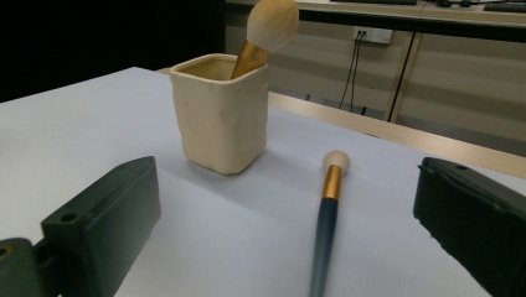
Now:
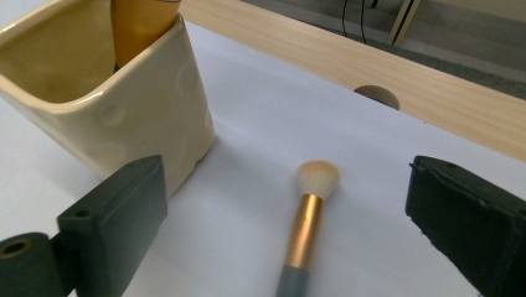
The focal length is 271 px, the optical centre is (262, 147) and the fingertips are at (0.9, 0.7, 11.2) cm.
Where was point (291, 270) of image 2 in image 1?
[328, 200]
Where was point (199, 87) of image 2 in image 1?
[267, 102]
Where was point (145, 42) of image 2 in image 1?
[252, 68]
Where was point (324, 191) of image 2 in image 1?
[342, 164]
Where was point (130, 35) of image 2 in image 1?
[246, 64]
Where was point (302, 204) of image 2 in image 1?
[329, 171]
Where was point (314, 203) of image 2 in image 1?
[337, 170]
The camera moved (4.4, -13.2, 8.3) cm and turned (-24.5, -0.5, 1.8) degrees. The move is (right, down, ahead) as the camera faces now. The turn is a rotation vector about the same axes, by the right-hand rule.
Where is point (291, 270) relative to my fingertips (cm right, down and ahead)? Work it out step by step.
Same point in image 1: (328, 200)
Lens distortion: small
With the camera's turn undone = (328, 200) rotated by (24.5, 0.5, -1.8) degrees = (331, 80)
Shift in y = 80 - 270 = -190 px
Pixels from centre = 80 - 147 = -67 px
Depth = (focal length · move down - pixels from centre · move ahead) / shift = (271 · (-13.2) - (-67) · 8.3) / (-190) = (-3577.2 - (-556.1)) / (-190) = -3021.1 / (-190) = 15.9 cm
Right of the camera = (x - centre x) · depth / focal length = (291 - 262) · 15.9 / 271 = 1.7 cm
Down from the camera = (y - centre y) · depth / focal length = (270 - 147) · 15.9 / 271 = 7.2 cm
Offset = (right, down, depth) - fingertips = (1.7, 7.2, 15.9) - (0.9, 0.7, 11.2) = (0.8, 6.5, 4.7) cm
Is that point where the fingertips would close? no
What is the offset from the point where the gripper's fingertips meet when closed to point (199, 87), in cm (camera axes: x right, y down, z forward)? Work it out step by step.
Same point in image 1: (267, 102)
Lens distortion: small
With the camera's turn undone = (267, 102) rotated by (24.5, 0.5, -1.8) degrees = (267, -36)
Shift in y = -36 - 87 = -123 px
Pixels from centre = -36 - 147 = -183 px
Depth = (focal length · move down - pixels from centre · move ahead) / shift = (271 · (-13.2) - (-183) · 8.3) / (-123) = (-3577.2 - (-1518.9)) / (-123) = -2058.3 / (-123) = 16.7 cm
Right of the camera = (x - centre x) · depth / focal length = (199 - 262) · 16.7 / 271 = -3.9 cm
Down from the camera = (y - centre y) · depth / focal length = (87 - 147) · 16.7 / 271 = -3.7 cm
Offset = (right, down, depth) - fingertips = (-3.9, -3.7, 16.7) - (0.9, 0.7, 11.2) = (-4.8, -4.4, 5.5) cm
Is that point where the fingertips would close? no
